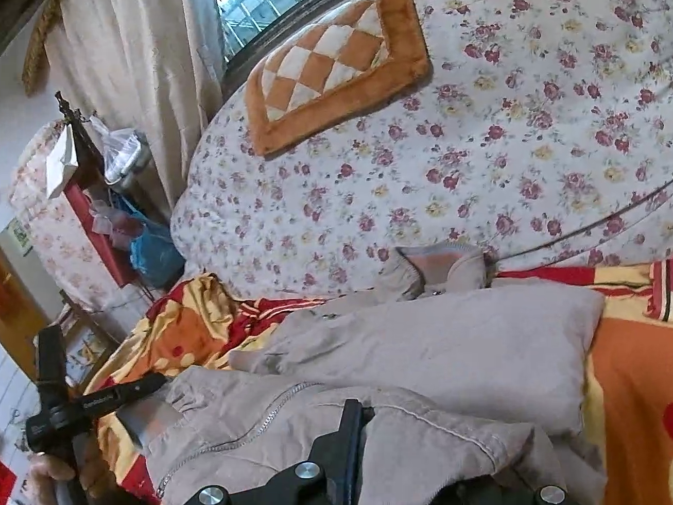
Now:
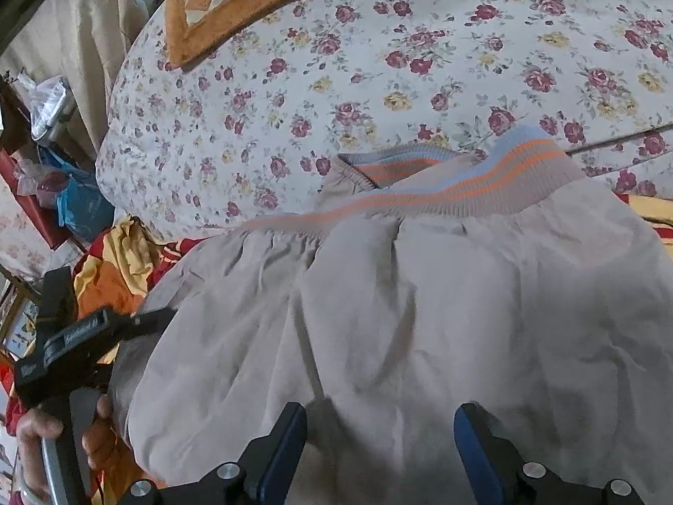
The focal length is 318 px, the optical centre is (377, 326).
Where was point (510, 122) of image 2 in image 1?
[510, 224]
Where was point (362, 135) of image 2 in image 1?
[411, 234]
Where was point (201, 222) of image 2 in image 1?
[280, 287]
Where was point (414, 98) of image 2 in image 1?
[446, 207]
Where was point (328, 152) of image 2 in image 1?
[387, 245]
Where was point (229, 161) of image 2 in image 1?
[308, 241]
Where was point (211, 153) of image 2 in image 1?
[292, 233]
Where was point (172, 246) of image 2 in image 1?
[250, 303]
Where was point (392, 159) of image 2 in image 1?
[432, 253]
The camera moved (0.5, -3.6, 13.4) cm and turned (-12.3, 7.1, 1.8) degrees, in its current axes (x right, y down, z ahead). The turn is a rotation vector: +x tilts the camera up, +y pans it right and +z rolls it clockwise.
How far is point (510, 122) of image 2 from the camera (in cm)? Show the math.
Match in image 1: (510, 224)
Lens distortion: too large to triangulate
Depth ~ 22.1 cm
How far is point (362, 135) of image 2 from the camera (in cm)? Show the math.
Match in image 1: (411, 234)
Lens distortion: too large to triangulate
Depth ~ 28.2 cm
